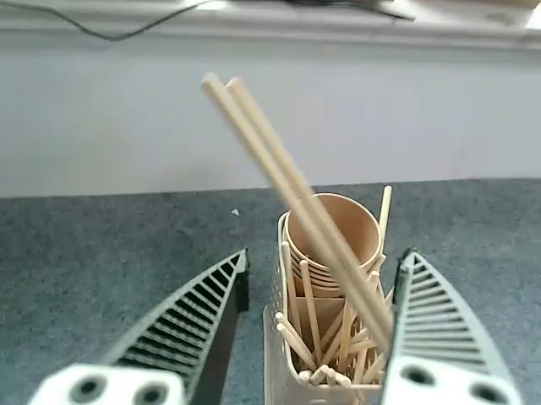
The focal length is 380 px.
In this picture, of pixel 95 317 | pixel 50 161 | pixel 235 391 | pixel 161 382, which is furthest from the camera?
pixel 50 161

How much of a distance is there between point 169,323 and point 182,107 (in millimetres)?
414

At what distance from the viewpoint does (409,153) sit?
1.920ft

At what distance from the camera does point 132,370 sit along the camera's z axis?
7.7cm

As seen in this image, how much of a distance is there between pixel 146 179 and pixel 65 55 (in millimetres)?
183

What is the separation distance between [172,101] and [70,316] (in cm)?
26.8

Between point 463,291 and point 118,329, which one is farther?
point 463,291

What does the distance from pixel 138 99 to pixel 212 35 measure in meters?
0.119

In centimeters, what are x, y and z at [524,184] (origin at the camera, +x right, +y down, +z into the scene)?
(43.1, -3.1, 64.9)

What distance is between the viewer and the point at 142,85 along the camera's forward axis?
445 millimetres

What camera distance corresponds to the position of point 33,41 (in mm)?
395

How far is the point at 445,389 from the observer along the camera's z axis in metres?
0.071

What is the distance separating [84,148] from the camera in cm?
49.1

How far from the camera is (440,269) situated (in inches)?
19.79

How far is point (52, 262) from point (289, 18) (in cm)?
38.8

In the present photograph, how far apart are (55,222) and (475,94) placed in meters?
0.586

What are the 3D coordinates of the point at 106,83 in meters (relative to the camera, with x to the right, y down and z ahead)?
(-0.187, -0.136, 0.438)

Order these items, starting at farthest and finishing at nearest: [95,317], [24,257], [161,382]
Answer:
[24,257]
[95,317]
[161,382]

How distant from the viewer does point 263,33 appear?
0.418m

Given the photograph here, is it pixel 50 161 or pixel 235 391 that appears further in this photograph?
pixel 50 161

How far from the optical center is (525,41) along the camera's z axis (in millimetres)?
466

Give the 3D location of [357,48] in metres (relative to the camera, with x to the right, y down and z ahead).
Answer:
(0.104, -0.182, 0.452)

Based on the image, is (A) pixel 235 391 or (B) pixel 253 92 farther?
(B) pixel 253 92
